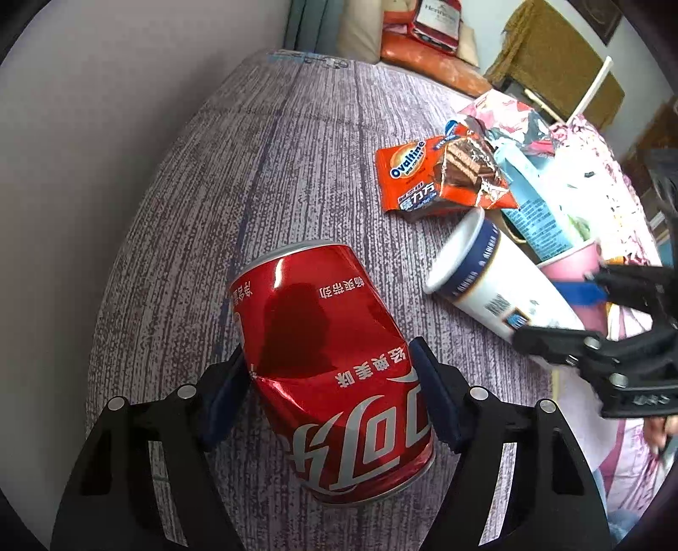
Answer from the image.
Looking at this photo, what's the depth of the spot at pixel (317, 365) in cm? 8.3 cm
What depth would a depth sensor at the camera report for the spot at pixel (176, 264) in cm? 14.5 cm
From the camera's point of view, how much farther is the spot at pixel (276, 106) than the spot at pixel (185, 168) in cm? 5.5 cm
What is the depth value of the spot at pixel (350, 314) in cm? 9.1 cm
